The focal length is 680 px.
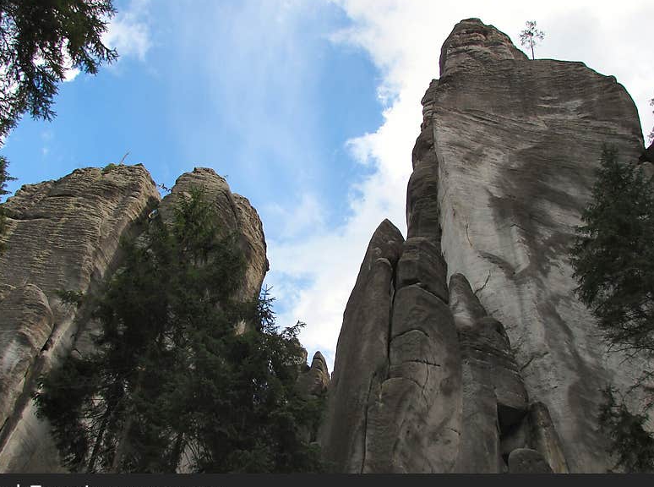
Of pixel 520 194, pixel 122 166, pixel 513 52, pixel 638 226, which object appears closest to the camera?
pixel 638 226

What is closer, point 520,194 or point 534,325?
point 534,325

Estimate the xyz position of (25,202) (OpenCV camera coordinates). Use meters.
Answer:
(-13.92, -1.89, 31.65)

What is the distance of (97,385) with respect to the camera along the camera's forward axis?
59.5ft

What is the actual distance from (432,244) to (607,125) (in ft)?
40.0

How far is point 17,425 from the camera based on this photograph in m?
21.4

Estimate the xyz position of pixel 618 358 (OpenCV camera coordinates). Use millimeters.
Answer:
(9161, 3620, 21380)

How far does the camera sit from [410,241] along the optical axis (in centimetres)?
2456

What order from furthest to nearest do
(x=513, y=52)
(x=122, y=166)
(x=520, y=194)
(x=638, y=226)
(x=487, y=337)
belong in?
(x=513, y=52) > (x=122, y=166) > (x=520, y=194) > (x=487, y=337) > (x=638, y=226)

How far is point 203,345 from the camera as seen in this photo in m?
15.1

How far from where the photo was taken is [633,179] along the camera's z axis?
747 inches

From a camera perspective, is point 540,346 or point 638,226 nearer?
point 638,226

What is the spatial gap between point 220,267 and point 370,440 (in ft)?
21.7

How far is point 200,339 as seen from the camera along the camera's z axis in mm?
15911

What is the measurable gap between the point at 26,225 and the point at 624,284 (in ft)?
78.7

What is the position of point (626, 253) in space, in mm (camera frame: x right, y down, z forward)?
(7140, 233, 16286)

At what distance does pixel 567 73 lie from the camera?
35.8 meters

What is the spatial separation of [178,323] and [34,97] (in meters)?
7.09

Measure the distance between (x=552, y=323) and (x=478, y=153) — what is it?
10.2m

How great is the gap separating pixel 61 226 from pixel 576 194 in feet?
70.8

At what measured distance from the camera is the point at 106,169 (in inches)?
1341

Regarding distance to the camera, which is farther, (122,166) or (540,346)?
(122,166)

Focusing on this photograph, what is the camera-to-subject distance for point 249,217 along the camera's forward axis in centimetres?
3938
